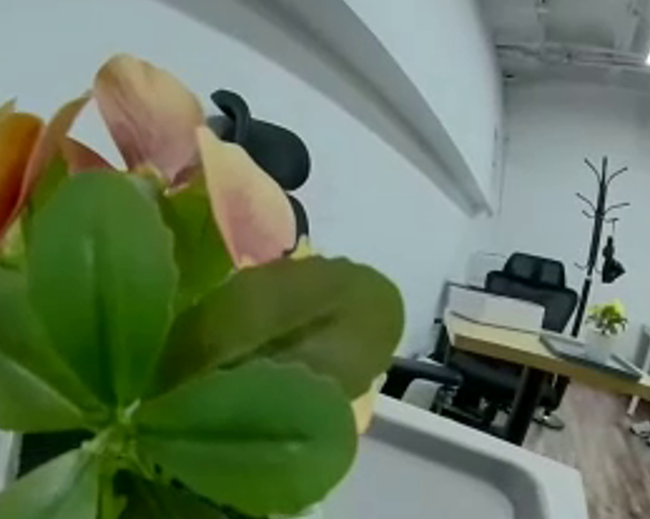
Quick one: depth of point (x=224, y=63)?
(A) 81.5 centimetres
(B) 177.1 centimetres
A
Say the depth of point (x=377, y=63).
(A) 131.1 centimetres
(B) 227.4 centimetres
A
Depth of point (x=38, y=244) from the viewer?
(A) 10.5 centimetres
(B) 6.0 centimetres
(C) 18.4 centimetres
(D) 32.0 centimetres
B
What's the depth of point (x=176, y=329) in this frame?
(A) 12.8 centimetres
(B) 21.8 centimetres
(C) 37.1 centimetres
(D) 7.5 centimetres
D
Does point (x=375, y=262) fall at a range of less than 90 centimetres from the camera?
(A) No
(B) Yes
A
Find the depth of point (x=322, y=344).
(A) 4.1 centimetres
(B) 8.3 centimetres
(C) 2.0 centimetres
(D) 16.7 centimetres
B
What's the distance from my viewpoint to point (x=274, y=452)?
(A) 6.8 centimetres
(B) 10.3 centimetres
A
